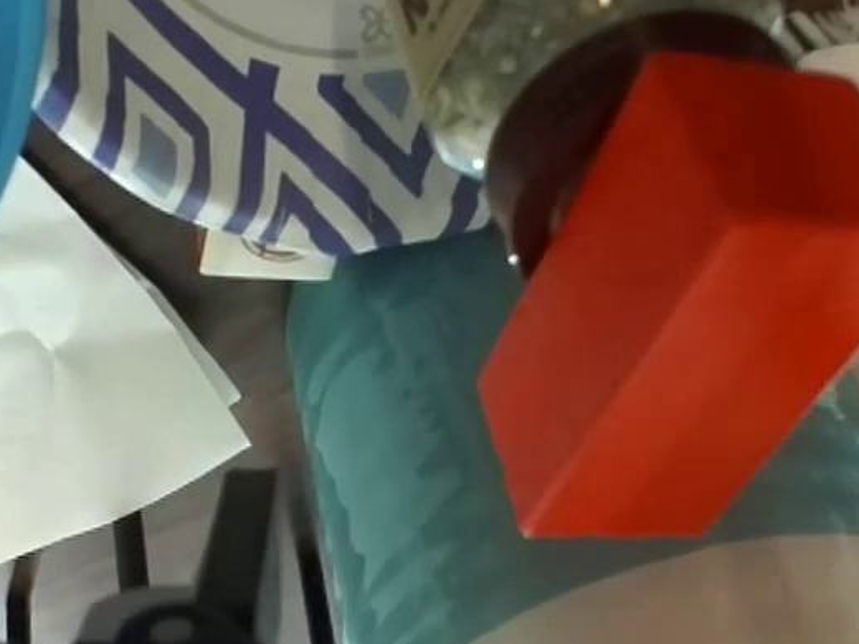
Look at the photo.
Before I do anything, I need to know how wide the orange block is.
38 millimetres
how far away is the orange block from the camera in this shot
124 millimetres
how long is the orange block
67 millimetres
